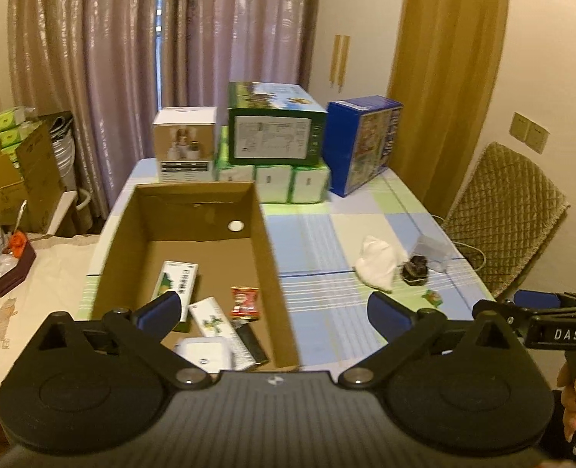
- Of the two, the open cardboard box near (267, 249) and pixel (306, 288), which is closest to the camera?
- The open cardboard box near (267, 249).
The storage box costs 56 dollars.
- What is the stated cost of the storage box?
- The stated cost of the storage box is 56 dollars.
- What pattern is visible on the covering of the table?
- The table covering has a pattern of stripes.
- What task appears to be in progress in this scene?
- Sorting or packing small items
- From the camera, how far is the padded chair near (504, 210)?
- 81.7 cm.
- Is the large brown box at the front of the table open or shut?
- The large brown box is open at the top.
- How far away does the small green packet near (431, 298) sit from the point where this was shot?
- 48.5 cm.
- distance from camera to the white pouch near (377, 267)?
- 50.2 cm.
